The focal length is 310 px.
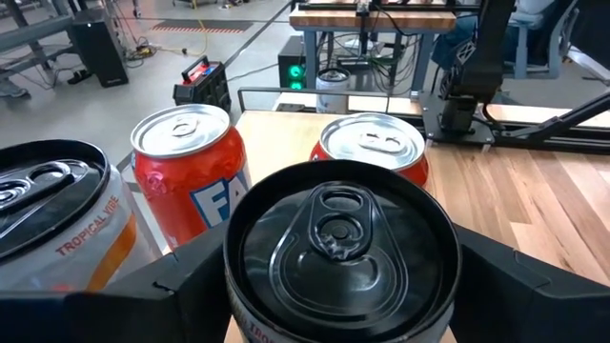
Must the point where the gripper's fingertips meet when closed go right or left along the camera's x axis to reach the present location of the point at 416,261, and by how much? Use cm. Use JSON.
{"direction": "right", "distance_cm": 1.8}

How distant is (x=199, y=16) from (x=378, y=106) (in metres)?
5.24

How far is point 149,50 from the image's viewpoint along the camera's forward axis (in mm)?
3637

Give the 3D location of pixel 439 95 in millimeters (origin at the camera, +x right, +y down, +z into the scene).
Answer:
(312, -185, 722)

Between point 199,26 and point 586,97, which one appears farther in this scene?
point 199,26

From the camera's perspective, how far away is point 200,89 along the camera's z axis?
2.05 metres

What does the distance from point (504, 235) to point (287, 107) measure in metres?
0.49

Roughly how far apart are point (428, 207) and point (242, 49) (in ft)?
13.48

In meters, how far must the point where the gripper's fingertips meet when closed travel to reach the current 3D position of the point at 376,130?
0.08

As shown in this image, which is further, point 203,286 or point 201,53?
point 201,53

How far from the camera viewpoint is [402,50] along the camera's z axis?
106.81 inches

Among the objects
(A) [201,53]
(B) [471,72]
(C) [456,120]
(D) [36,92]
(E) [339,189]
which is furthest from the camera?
(A) [201,53]

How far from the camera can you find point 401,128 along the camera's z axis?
17.1cm

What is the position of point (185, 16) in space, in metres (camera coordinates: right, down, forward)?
(-1.980, -2.572, 4.989)

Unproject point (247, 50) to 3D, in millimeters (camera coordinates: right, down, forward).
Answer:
(-732, -1528, 3779)

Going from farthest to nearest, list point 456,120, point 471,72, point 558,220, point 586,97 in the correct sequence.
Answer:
point 586,97 → point 456,120 → point 471,72 → point 558,220

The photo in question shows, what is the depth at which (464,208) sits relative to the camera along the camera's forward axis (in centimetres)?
48.7

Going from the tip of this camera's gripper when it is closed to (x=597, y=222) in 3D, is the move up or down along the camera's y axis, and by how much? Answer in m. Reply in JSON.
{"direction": "down", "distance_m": 0.053}

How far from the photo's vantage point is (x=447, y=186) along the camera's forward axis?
528 mm

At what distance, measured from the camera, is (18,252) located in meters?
0.07

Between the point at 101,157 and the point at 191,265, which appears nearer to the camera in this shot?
the point at 191,265

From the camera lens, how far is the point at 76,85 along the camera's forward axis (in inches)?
122.03

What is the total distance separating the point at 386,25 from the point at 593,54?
275.4 centimetres

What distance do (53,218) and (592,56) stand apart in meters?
4.12

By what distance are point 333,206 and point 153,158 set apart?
0.368 feet

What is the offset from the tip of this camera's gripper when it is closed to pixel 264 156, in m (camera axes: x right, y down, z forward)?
(-0.059, -0.040, 0.248)

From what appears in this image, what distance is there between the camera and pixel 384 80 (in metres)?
2.70
